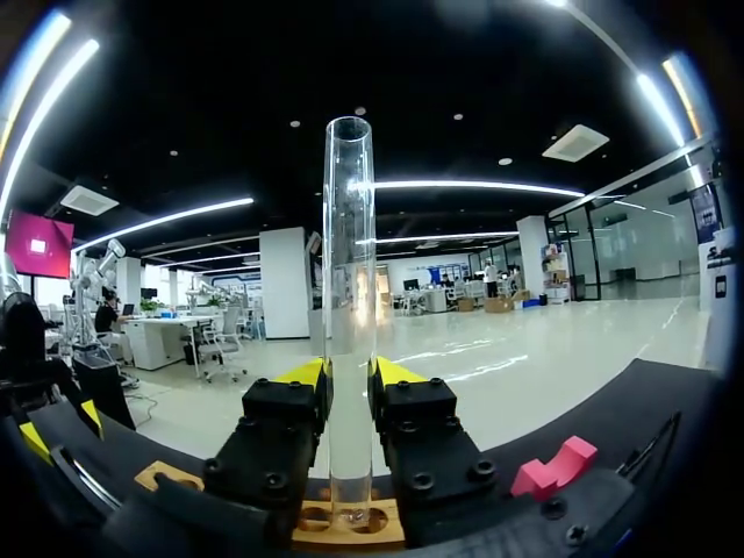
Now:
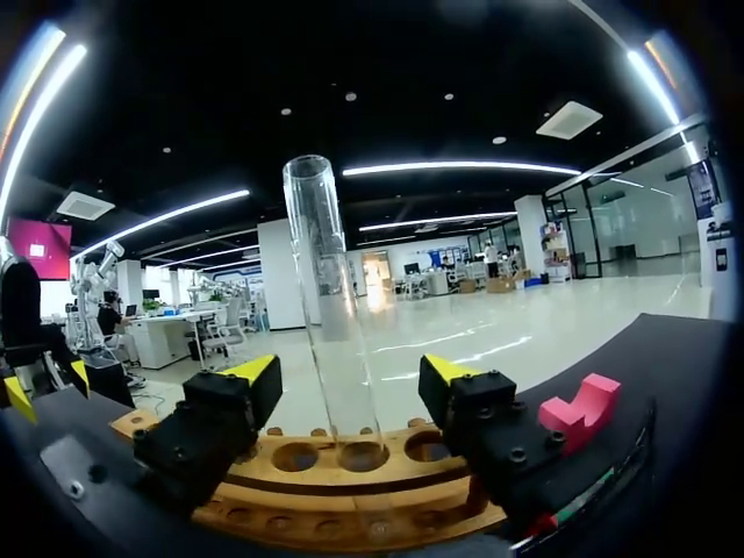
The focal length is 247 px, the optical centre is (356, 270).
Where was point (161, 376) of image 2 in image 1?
[154, 377]
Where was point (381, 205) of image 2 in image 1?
[384, 220]
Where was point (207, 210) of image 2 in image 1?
[210, 215]
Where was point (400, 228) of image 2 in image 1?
[401, 244]
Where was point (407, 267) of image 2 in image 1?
[406, 283]
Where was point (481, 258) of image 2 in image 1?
[481, 277]
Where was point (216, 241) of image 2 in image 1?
[218, 245]
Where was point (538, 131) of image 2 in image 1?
[544, 154]
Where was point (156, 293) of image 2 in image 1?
[154, 292]
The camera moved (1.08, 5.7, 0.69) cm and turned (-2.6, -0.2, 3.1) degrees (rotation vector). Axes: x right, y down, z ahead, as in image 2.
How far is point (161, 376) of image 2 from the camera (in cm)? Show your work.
Match in image 1: (154, 377)
Lens distortion: too large to triangulate
Depth ≈ 220.5 cm
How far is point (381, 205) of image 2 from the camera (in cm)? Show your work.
Match in image 1: (384, 220)
Lens distortion: small
Without the rotation = (384, 220) rotated by (2.6, 0.2, -3.1) degrees = (382, 207)
Disparity in y = 207 − 205 = 2 px, too small to triangulate
Depth ≈ 525.3 cm
